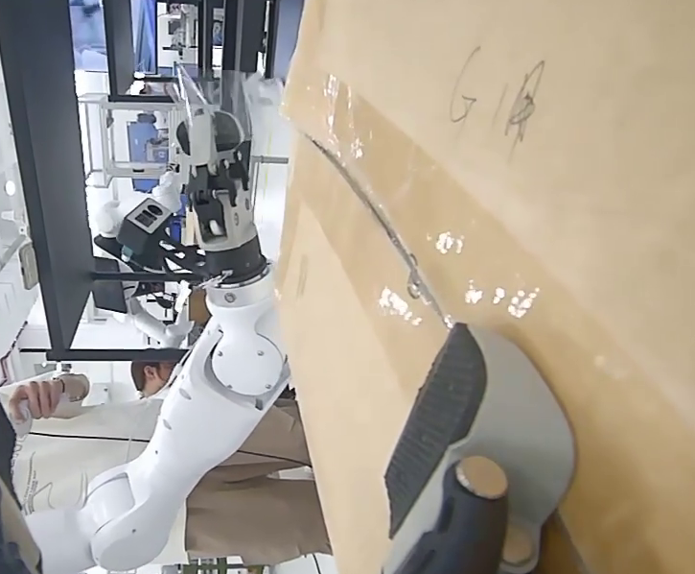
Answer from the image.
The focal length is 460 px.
How far does the camera sit from pixel <576, 421>?
Answer: Roughly 9.2 cm
Give the 3D distance separating pixel <576, 421> and pixel <496, 420>.
Answer: Roughly 1.6 cm
Is pixel <4, 319> more than 260 cm from where the picture was taken? (yes/no)
Answer: Yes
In this picture, how far from the camera is pixel <299, 475>?
Answer: Roughly 98.3 cm
Range to pixel <447, 458>?
Answer: Roughly 8.6 cm
how far is pixel <447, 458> from pixel <54, 138> in real life
Answer: Roughly 78.0 cm
Quick one: pixel <66, 68> nearer the lens than pixel <496, 420>? (yes/no)
Answer: No
